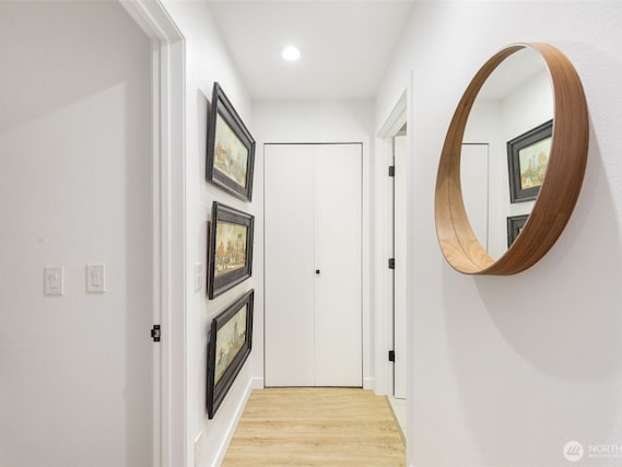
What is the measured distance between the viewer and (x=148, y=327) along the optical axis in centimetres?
143

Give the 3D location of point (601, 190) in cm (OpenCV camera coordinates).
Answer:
(54, -8, 61)

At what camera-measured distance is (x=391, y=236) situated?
2705 mm

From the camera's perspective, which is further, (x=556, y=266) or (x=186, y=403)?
(x=186, y=403)

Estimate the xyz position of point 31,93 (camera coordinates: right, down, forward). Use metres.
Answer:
(-1.19, -0.60, 1.42)

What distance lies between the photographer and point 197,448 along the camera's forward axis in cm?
154

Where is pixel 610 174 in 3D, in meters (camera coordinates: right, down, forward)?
(0.54, -0.11, 0.60)

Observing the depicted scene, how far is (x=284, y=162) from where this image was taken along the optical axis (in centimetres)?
288

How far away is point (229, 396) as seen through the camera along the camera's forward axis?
7.12ft

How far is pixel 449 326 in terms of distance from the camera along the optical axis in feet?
4.08

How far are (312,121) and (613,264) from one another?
2.56m

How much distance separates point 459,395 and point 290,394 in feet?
6.27

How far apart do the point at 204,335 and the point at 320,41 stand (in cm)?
182

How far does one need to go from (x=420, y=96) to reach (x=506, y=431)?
1.39 meters

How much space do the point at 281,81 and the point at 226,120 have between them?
91 cm

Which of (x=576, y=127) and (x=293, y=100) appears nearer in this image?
(x=576, y=127)

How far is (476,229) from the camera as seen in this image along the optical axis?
101 centimetres

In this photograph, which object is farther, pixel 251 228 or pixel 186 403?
pixel 251 228

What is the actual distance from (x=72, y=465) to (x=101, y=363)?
45 cm

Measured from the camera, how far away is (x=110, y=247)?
1.42 meters

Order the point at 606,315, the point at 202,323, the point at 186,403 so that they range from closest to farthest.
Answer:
the point at 606,315, the point at 186,403, the point at 202,323

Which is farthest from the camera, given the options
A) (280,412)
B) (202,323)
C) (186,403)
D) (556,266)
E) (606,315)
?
(280,412)

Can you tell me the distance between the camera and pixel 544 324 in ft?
2.45
